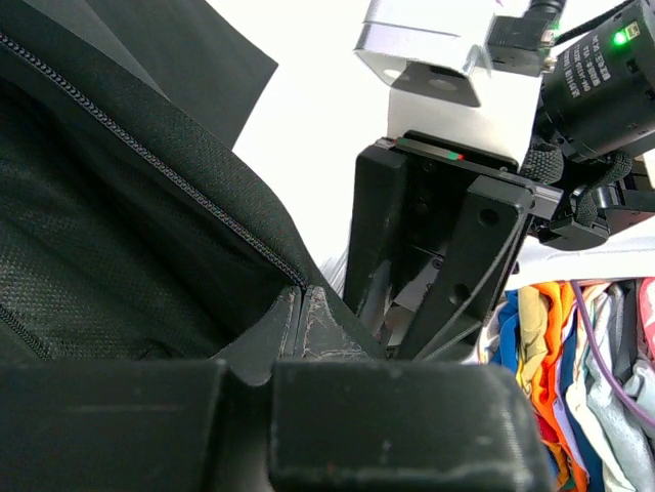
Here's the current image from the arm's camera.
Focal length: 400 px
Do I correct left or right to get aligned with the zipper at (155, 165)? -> The side of the gripper that the zipper at (155, 165) is on is the left.
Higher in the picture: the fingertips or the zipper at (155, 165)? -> In the picture, the zipper at (155, 165) appears higher than the fingertips.
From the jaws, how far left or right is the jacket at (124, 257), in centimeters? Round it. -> The left/right gap between the gripper fingers and the jacket at (124, 257) measures 8 centimeters left.
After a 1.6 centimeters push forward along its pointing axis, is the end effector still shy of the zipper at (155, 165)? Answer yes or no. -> Yes
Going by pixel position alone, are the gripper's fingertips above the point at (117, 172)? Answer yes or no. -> No.
